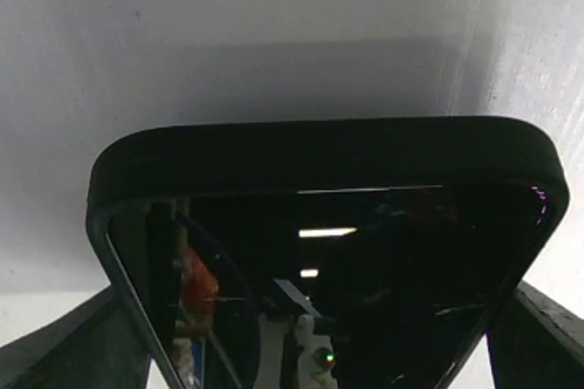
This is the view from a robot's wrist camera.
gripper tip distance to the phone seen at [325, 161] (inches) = 2
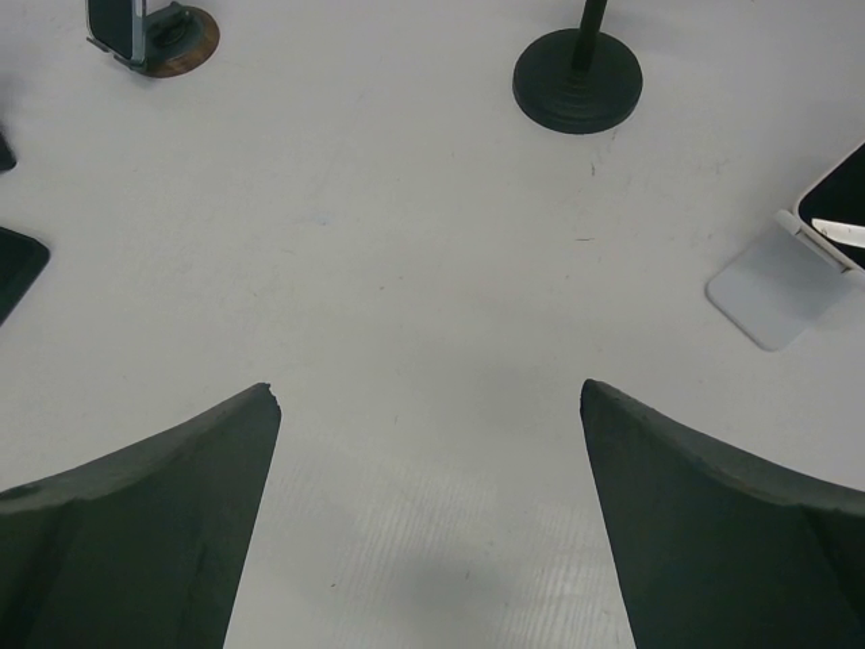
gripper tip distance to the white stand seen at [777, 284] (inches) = 14
